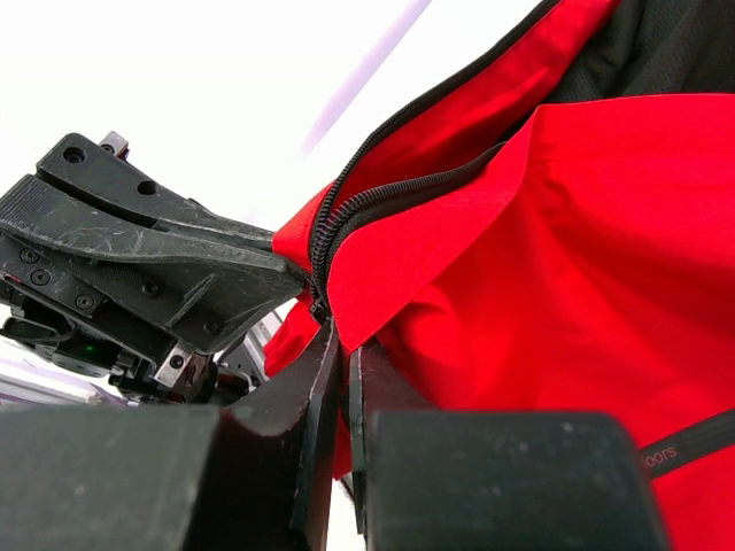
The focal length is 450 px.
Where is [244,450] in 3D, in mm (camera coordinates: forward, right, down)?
(45, -12, 17)

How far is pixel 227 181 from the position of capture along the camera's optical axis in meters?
0.721

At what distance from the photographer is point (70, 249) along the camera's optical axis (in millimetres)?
167

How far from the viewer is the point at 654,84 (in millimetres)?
256

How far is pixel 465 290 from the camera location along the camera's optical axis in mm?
201

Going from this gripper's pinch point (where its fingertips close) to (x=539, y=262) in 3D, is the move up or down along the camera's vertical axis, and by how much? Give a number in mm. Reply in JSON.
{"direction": "up", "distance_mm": 27}

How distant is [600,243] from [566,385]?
0.072 meters

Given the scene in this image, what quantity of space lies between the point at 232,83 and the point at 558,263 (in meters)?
0.601

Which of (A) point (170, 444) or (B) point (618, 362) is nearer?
(A) point (170, 444)

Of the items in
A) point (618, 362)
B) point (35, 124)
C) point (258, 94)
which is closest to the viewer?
point (618, 362)

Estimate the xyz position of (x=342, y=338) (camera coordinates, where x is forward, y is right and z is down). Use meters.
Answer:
(0.118, -0.007, 0.015)

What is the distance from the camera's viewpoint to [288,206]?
0.699 metres

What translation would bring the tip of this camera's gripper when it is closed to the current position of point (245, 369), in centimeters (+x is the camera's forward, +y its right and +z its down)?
(40.2, -14.4, 9.0)

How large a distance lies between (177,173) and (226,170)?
0.074 m

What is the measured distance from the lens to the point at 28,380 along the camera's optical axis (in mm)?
685

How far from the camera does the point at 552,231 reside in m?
0.227

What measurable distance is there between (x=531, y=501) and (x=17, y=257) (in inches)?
8.22

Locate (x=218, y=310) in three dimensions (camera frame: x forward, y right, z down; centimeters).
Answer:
(19.1, -6.3, 1.2)

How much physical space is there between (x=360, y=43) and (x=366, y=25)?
0.093 ft

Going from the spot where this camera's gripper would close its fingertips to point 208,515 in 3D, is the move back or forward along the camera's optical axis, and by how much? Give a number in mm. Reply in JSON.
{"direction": "back", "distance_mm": 111}

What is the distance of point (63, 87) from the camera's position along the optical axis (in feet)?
1.872

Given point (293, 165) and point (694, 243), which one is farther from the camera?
point (293, 165)

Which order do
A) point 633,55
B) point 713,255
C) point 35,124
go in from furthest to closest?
point 35,124
point 633,55
point 713,255

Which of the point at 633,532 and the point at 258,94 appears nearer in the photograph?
the point at 633,532

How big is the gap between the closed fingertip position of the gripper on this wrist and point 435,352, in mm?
47

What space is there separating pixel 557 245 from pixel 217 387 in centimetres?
38.0

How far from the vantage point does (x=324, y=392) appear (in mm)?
90
